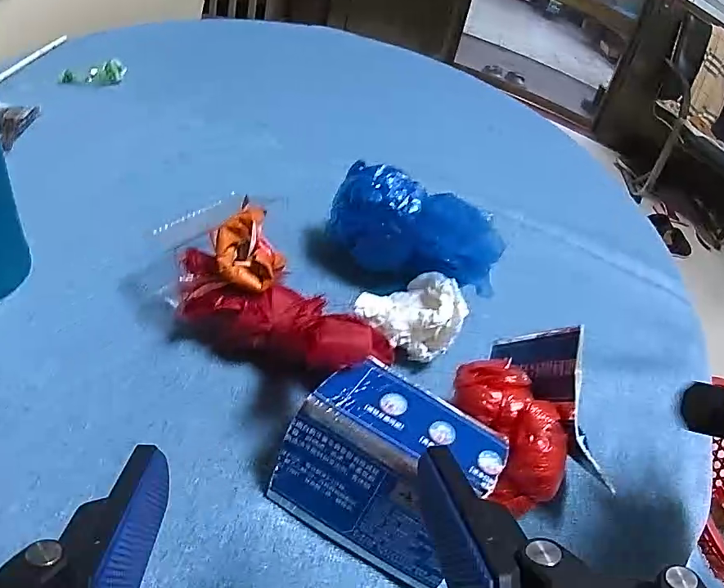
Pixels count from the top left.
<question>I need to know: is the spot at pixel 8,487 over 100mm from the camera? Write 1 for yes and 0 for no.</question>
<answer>1</answer>
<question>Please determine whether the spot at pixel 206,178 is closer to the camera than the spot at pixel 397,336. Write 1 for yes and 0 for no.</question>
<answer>0</answer>
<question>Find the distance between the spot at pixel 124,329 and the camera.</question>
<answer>About 253mm</answer>
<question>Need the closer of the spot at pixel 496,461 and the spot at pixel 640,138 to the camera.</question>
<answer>The spot at pixel 496,461</answer>
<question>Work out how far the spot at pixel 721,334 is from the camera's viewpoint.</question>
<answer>About 1543mm</answer>
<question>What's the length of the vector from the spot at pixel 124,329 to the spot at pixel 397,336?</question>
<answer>About 149mm</answer>
